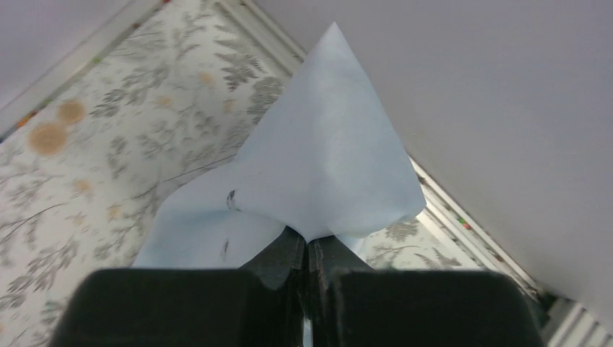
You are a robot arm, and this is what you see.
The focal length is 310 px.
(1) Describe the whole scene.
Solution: A dark gripper at the bottom of the view is at a pale bluish-white, crumpled sheet that stands up to a point. Behind it is a surface with a grey and orange floral pattern, running diagonally between plain greyish areas. Narrow pale strips run along the edges of the patterned area.
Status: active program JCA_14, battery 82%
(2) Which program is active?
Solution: The active program is JCA_14.
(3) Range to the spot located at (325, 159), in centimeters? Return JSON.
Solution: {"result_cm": 11.6}
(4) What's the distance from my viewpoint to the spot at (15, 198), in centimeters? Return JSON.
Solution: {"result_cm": 35.4}
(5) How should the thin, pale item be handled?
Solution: Pinch it gently, avoid tearing
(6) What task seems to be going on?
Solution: Picking up a thin, pale sheet
